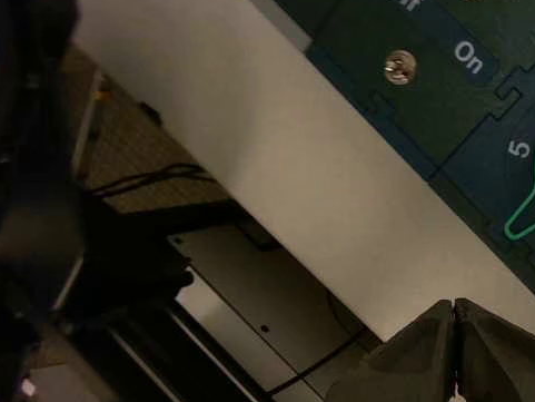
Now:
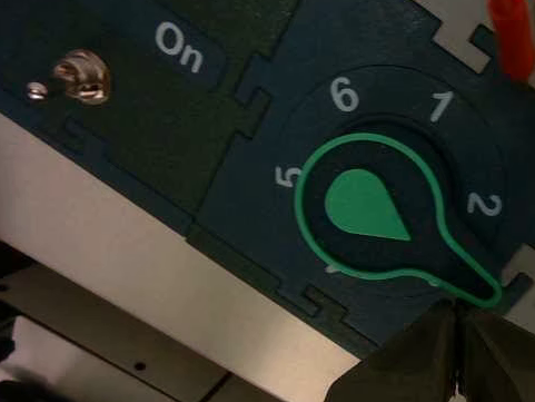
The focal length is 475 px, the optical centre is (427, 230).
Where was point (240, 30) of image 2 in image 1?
[513, 52]
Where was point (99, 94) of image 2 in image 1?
[405, 78]
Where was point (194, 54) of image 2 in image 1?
[477, 62]
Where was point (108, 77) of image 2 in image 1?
[415, 69]
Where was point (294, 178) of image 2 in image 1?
[522, 149]
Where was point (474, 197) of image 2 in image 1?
out of view
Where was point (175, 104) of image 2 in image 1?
[453, 91]
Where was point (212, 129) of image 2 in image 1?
[473, 110]
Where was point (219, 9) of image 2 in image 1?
[503, 38]
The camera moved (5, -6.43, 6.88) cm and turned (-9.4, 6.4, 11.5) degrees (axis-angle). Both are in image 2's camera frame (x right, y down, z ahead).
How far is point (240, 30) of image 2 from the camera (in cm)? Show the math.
Same point in image 1: (513, 52)
Lens distortion: small
Corrected for the turn = (513, 52) rotated by (9.4, -6.4, -11.5) degrees = (416, -50)
Shift in x = 416 - 240 = 176 px
Pixels from centre = 416 - 427 = -11 px
Depth = (focal length · move right - pixels from centre · move ahead) / shift = (475 · 5 - (-11) · 6.88) / 176 = (2375 - (-75.68)) / 176 = 2450.68 / 176 = 13.9 cm
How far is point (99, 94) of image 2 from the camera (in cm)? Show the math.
Same point in image 1: (405, 78)
Lens distortion: small
Corrected for the turn = (405, 78) rotated by (9.4, -6.4, -11.5) degrees = (307, -2)
Shift in x = 307 - 99 = 208 px
Pixels from centre = 307 - 427 = -120 px
Depth = (focal length · move right - pixels from centre · move ahead) / shift = (475 · 5 - (-120) · 6.88) / 208 = (2375 - (-825.6)) / 208 = 3200.6 / 208 = 15.4 cm
